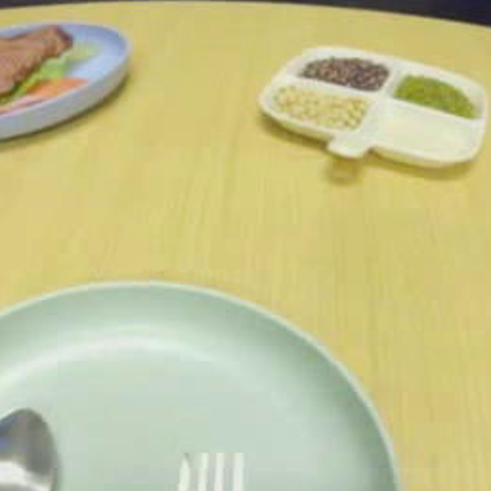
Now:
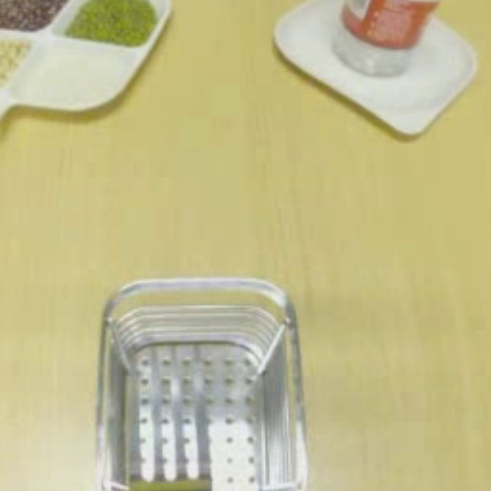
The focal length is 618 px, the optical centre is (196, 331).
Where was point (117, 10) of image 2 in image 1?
[436, 90]
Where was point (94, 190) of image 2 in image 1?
[469, 237]
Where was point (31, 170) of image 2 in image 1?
[391, 213]
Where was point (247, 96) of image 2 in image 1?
out of view
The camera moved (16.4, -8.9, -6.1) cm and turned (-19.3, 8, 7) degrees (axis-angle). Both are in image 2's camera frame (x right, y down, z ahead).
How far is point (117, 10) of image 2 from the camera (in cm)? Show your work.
In image 1: (436, 90)
Lens distortion: too large to triangulate
Depth by eye ≈ 41.6 cm
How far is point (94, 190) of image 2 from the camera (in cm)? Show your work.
In image 1: (469, 237)
Lens distortion: too large to triangulate
Depth by eye ≈ 37.3 cm
